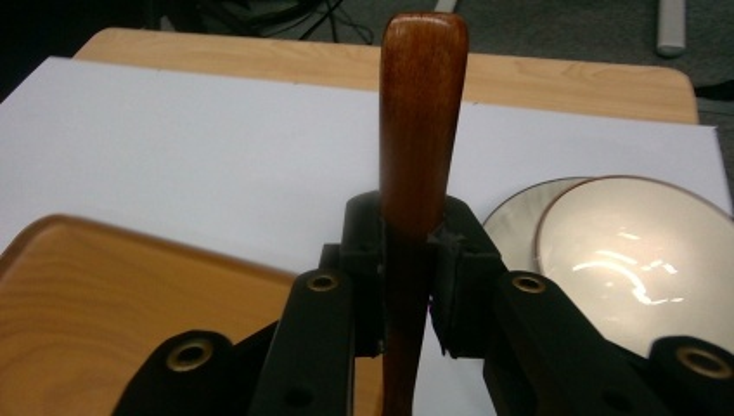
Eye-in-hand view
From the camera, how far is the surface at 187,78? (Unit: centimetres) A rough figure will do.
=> 47 centimetres
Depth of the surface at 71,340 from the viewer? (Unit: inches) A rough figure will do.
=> 12 inches
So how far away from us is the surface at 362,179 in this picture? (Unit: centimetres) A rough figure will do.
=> 35 centimetres
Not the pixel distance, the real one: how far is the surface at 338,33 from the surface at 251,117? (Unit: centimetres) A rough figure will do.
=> 126 centimetres
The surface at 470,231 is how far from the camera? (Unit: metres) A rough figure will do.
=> 0.08 metres
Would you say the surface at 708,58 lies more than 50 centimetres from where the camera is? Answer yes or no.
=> Yes
